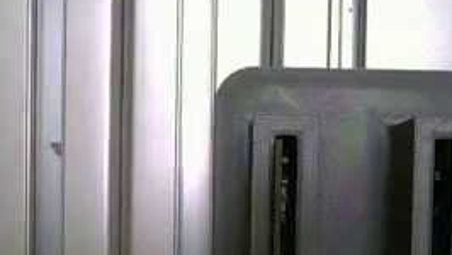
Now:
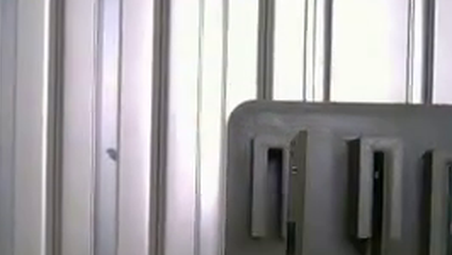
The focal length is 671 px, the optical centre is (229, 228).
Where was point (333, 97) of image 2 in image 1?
[370, 63]
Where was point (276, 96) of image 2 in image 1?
[287, 60]
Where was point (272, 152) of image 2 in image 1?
[281, 139]
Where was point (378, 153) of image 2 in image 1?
[442, 142]
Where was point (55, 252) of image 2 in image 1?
out of view
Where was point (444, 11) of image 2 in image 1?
out of view
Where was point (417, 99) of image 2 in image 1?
out of view
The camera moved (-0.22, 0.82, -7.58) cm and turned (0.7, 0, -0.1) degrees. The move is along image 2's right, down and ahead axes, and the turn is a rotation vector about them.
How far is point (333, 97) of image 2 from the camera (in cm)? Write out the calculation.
Match in image 1: (370, 63)
Lens distortion: small
With the camera's turn undone = (370, 63) rotated by (-0.7, 0, 0.1) degrees = (370, 72)
Parallax in x = 370 - 333 = 37 px
Pixels from centre = 370 - 229 = 141 px
Depth = (focal length * move right - pixels from centre * move ahead) / parallax = (671 * (-0.22) - 141 * (-7.58)) / 37 = (-147.62 - (-1068.78)) / 37 = 921.16 / 37 = 24.9 cm
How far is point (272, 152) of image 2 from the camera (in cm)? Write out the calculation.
Match in image 1: (281, 139)
Lens distortion: small
With the camera's turn undone = (281, 139) rotated by (-0.7, 0, 0.1) degrees = (281, 147)
Parallax in x = 281 - 272 = 9 px, too small to triangulate
Depth by eye ≈ 23.3 cm
